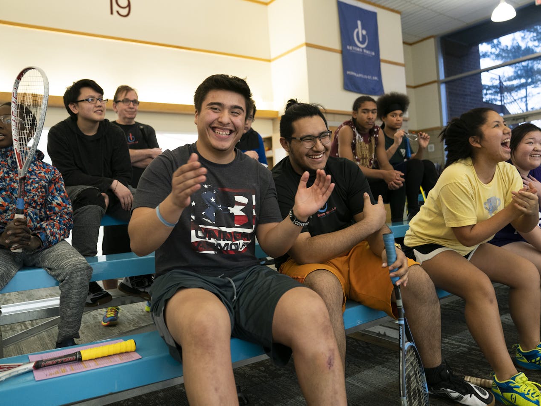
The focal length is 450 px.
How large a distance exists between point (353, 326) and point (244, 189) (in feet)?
2.29

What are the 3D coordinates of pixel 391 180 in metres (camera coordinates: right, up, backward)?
(0.88, 0.16, -3.22)

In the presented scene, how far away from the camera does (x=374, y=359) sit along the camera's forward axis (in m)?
2.27

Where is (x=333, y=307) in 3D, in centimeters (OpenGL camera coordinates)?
(22, -37, -157)

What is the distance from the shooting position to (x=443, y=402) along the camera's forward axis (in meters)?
1.70

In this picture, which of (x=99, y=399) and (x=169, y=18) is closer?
(x=99, y=399)

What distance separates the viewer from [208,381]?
3.60 feet

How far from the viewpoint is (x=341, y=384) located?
120 cm

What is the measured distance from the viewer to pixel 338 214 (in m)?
1.94

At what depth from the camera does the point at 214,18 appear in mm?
6314

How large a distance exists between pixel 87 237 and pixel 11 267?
1.78 ft

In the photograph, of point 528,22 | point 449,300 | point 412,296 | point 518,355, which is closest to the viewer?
point 412,296

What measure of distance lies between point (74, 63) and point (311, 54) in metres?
3.17

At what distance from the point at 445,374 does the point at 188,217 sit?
116cm

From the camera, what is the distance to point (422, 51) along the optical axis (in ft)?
30.9

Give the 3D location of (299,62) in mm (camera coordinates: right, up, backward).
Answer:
(427, 2040, -6473)

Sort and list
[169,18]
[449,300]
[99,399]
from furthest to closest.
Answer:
1. [169,18]
2. [449,300]
3. [99,399]

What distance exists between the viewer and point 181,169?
4.00ft

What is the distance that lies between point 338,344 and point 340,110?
18.5 ft

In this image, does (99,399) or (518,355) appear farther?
(518,355)

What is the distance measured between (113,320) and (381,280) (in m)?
2.14

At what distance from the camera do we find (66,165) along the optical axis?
2.53 meters

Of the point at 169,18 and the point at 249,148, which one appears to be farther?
the point at 169,18
